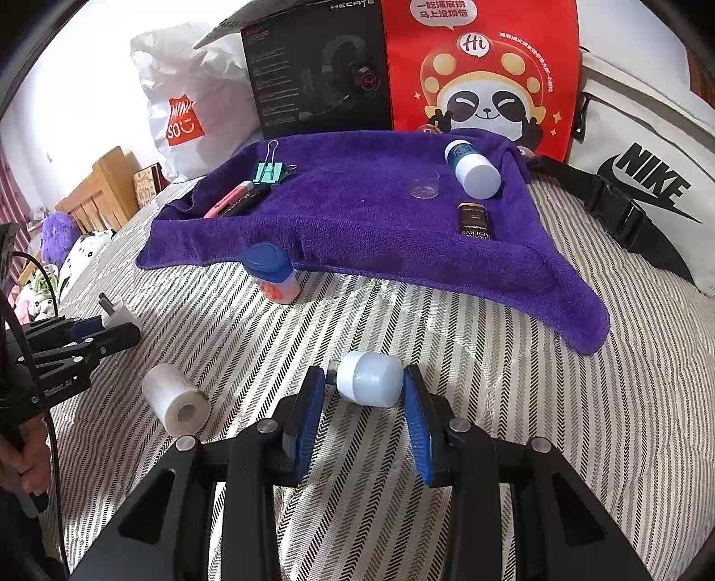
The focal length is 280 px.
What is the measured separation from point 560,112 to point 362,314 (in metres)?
0.327

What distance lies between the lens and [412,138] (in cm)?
26.7

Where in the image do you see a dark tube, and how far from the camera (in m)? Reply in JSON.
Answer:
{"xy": [247, 200], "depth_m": 0.242}

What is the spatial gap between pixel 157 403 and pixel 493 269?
0.597ft

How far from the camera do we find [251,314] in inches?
6.47

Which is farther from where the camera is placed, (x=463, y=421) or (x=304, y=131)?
(x=304, y=131)

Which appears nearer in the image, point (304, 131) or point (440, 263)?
point (440, 263)

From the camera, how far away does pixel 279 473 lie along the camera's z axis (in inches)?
2.43

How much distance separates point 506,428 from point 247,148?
409 millimetres

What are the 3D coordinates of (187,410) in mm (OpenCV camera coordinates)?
(-87, 52, 108)

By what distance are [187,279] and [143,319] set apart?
0.052 meters

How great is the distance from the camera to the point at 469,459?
6.1 cm

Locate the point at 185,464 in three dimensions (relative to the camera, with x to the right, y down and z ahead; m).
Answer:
(-0.048, 0.043, 0.053)

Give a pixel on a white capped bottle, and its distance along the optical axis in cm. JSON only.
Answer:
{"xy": [371, 378], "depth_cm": 10.7}

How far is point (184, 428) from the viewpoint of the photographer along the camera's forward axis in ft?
0.348

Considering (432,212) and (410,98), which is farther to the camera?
(410,98)

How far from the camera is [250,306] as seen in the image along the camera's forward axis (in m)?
0.169

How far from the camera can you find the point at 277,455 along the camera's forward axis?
6.7cm

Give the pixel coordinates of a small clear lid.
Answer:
(424,190)

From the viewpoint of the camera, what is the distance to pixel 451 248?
133mm
